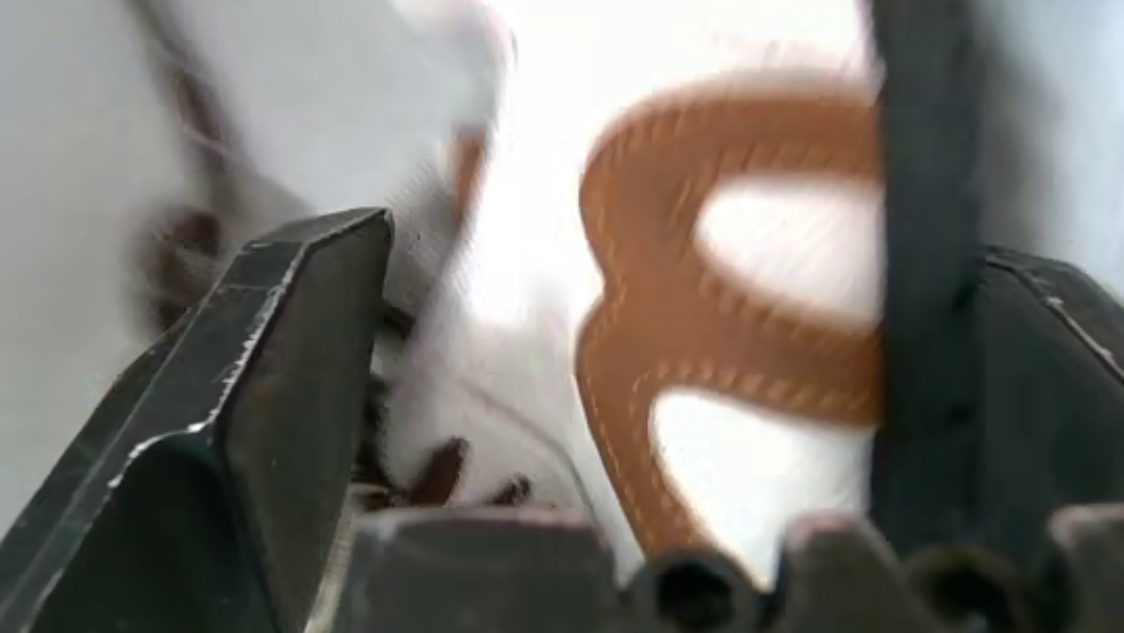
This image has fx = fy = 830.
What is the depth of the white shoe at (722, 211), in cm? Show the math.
Physical size ≈ 4.4 cm
Endpoints: (473, 204), (883, 216)
Size in pixels = √((883 - 473)² + (216 - 204)²) = 410 px
Depth = focal length × physical size / size in pixels = 830 × 4.4 / 410 = 8.9 cm
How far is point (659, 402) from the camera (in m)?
0.084
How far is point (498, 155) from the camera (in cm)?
9.6
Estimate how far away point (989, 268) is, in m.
0.081
